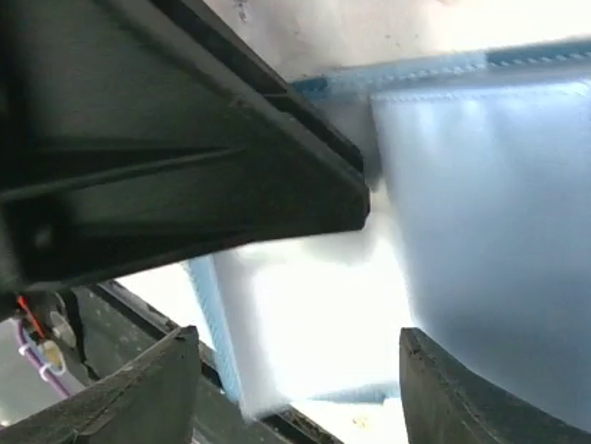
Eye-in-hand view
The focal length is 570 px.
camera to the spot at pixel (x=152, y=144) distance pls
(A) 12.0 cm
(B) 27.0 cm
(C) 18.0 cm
(A)
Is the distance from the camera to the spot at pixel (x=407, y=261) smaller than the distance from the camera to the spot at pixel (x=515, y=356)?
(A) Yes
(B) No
(B)
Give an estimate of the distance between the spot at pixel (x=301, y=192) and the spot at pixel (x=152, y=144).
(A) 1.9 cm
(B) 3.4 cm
(B)
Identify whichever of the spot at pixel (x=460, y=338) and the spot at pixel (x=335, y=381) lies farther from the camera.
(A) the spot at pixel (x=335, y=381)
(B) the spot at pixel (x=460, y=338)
(A)
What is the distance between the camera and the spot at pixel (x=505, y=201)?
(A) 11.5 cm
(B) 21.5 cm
(A)
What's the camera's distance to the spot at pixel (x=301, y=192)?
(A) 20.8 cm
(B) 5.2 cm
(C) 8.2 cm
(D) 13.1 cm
(D)
